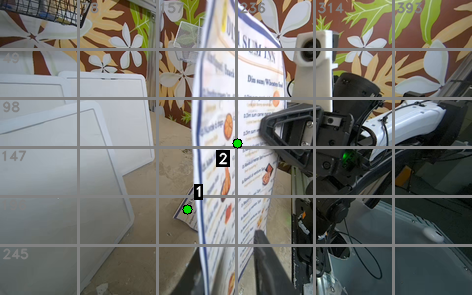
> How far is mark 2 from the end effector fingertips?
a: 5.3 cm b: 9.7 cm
a: 5.3 cm
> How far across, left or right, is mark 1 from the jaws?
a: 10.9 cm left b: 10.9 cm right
a: 10.9 cm left
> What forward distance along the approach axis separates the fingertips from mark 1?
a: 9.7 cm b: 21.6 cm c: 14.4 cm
b: 21.6 cm
